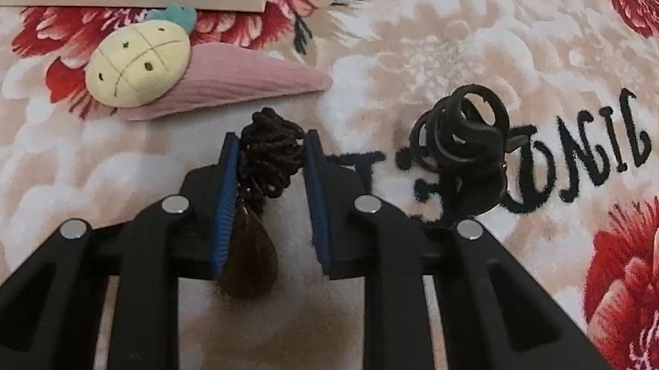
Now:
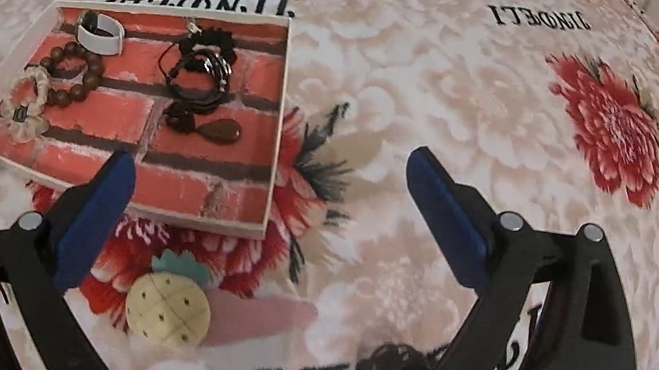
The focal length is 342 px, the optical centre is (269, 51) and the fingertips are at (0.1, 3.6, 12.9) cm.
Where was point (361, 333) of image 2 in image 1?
[395, 110]
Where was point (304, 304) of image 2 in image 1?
[314, 73]
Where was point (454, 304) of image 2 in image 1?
[506, 82]
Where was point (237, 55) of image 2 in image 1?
out of view
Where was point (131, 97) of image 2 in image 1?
out of view
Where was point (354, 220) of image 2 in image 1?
[366, 1]
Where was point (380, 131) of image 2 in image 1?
out of view
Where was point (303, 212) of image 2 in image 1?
out of view
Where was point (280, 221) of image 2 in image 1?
[283, 2]
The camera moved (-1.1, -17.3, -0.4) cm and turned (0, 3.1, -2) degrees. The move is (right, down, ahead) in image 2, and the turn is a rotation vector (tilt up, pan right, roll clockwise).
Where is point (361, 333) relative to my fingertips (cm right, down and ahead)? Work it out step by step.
In image 1: (395, 110)
Lens distortion: too large to triangulate
Depth ≈ 17.9 cm
Right of the camera ≈ 6.7 cm
Down from the camera ≈ 20.6 cm
Offset = (right, down, depth) − fingertips = (6.7, 20.6, 17.9) − (0.1, 3.6, 12.9) = (6.6, 17.0, 5.0) cm
Between the fingers? no
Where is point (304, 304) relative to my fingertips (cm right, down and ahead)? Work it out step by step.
In image 1: (314, 73)
Lens distortion: too large to triangulate
Depth ≈ 19.9 cm
Right of the camera ≈ 2.6 cm
Down from the camera ≈ 18.6 cm
Offset = (right, down, depth) − fingertips = (2.6, 18.6, 19.9) − (0.1, 3.6, 12.9) = (2.5, 15.0, 7.0) cm
Between the fingers? no
